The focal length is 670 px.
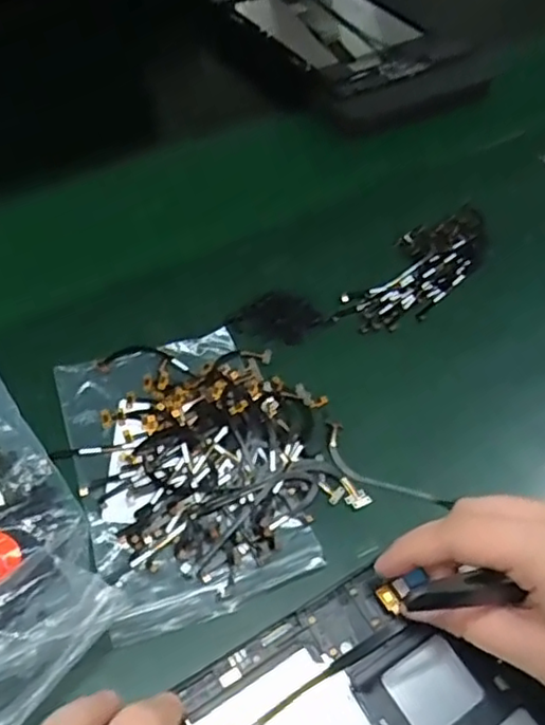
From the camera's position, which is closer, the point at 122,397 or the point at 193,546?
the point at 193,546

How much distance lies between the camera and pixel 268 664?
0.26 metres

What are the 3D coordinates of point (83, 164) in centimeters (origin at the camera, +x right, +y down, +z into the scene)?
(-22.5, -23.5, 79.2)

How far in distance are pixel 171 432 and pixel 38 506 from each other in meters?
0.07

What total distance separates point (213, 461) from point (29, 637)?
0.361ft

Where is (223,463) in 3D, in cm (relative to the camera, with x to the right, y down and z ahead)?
(-2.4, 5.0, 33.1)

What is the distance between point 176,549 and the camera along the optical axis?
1.007ft

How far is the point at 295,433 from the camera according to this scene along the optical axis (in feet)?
1.15

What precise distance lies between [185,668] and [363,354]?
19.1cm

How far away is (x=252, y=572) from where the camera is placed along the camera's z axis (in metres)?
0.30

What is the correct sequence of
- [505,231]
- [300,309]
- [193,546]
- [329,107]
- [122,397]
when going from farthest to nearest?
[329,107]
[505,231]
[300,309]
[122,397]
[193,546]

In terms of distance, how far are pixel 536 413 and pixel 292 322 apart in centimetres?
14.9

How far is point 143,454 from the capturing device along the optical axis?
33.3cm

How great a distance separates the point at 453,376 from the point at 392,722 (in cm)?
19.9

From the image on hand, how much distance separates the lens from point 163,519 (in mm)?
313

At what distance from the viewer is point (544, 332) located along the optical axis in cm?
42.8

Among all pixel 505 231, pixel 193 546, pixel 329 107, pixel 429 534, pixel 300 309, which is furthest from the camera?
pixel 329 107

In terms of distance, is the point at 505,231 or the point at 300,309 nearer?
the point at 300,309

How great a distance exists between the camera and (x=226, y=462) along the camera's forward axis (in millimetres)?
331

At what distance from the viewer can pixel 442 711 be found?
10.09 inches

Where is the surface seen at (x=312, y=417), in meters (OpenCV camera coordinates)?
(0.021, 0.030, 0.360)

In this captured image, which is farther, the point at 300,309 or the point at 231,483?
the point at 300,309

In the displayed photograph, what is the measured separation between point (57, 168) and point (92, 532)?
0.59 metres
